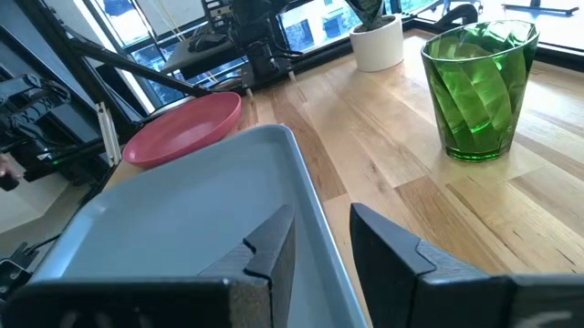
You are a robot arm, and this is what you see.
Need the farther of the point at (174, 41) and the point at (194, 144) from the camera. The point at (174, 41) is deeper.
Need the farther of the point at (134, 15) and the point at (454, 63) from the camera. The point at (134, 15) is deeper.
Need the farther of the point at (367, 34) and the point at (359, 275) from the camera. The point at (367, 34) is deeper.
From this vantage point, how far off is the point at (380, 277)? Roughly 7.7 cm.
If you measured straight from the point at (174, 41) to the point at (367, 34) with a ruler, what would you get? Straight line: 301.9 cm.
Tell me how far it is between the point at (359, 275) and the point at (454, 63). About 22.3 cm, straight-line.
